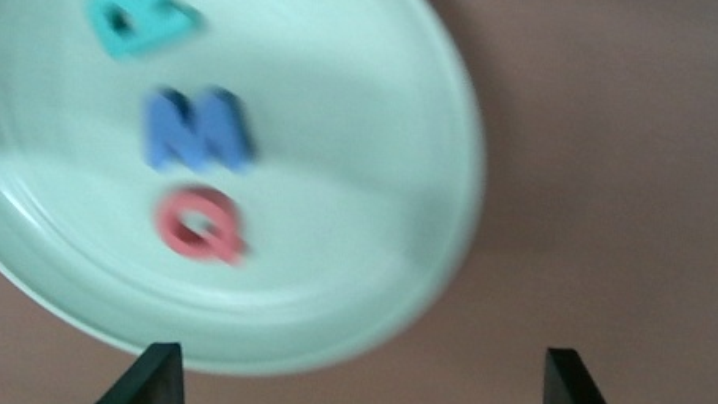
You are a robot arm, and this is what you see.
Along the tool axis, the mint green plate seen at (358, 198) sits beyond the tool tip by eight centimetres.
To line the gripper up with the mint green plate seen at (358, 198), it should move one centimetre to the left and three centimetres up.
